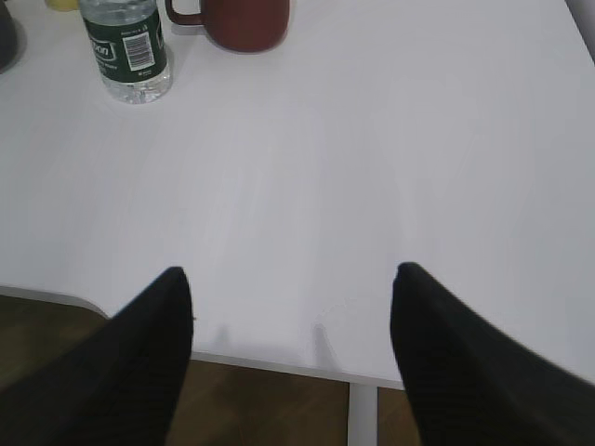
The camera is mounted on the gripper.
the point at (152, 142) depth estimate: 39cm.
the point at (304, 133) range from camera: 41cm.
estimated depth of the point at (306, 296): 32cm.
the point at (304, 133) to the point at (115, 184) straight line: 17cm.
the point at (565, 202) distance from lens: 38cm.
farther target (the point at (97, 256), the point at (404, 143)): The point at (404, 143).
